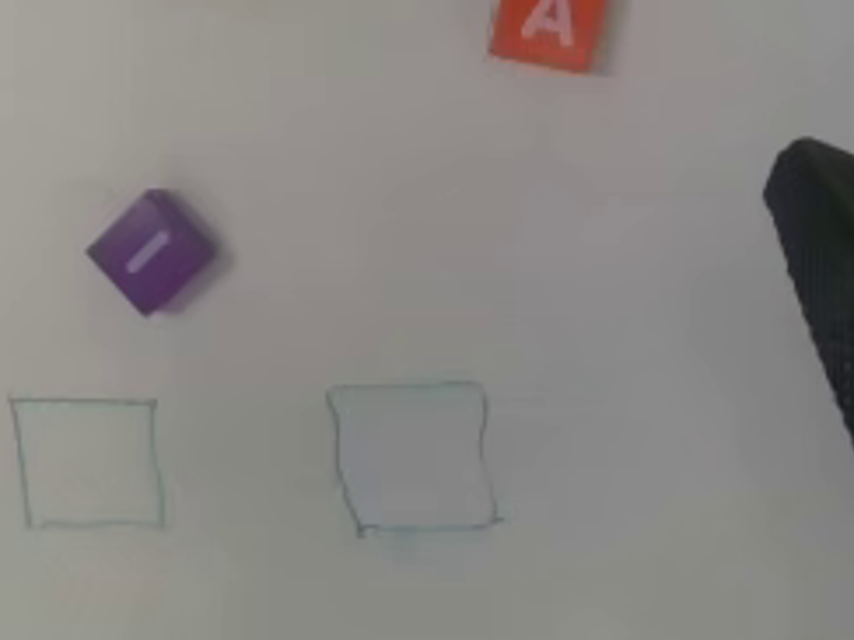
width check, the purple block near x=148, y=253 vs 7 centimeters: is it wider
Nope.
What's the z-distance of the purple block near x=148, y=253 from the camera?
It's roughly 36.5 centimeters from the lens.
